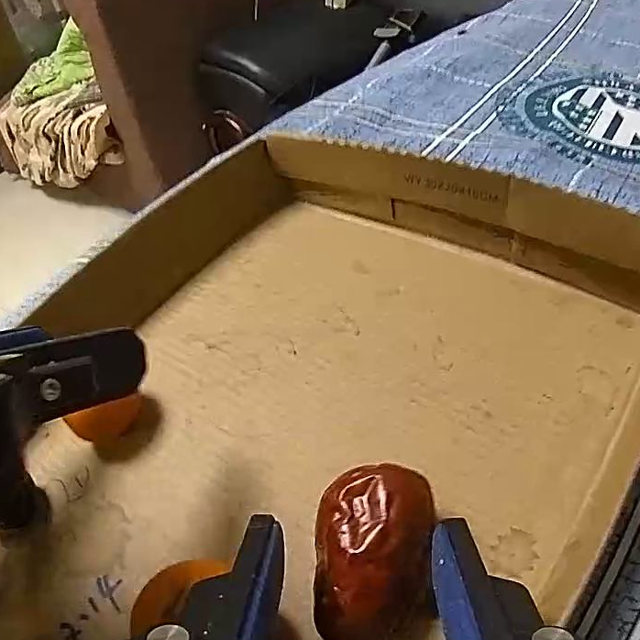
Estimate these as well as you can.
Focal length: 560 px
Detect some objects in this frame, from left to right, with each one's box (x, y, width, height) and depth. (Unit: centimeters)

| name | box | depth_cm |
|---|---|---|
| green cloth | [11, 18, 83, 87] | 174.5 |
| orange fruit | [129, 559, 100, 79] | 12.5 |

